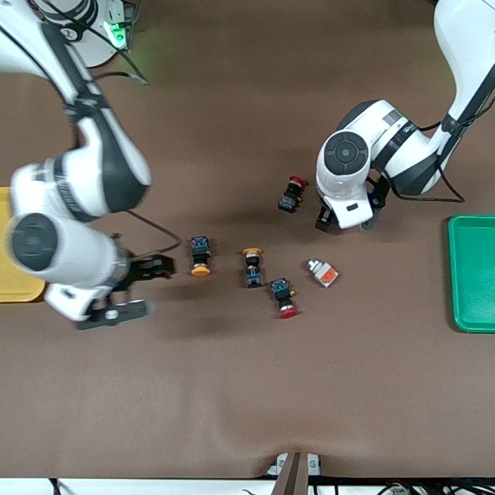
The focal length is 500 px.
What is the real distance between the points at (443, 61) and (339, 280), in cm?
63.4
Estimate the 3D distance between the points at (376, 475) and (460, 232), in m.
0.525
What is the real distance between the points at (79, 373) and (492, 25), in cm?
97.1
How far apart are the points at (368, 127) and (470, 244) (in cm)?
45.5
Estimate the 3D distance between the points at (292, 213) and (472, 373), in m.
0.502
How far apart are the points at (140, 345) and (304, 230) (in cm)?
42.6
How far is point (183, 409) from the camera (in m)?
0.995
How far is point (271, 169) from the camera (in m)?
1.177
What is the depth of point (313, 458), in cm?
95.0
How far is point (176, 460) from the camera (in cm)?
96.2
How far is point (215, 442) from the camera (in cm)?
96.4
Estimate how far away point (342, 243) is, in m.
1.103
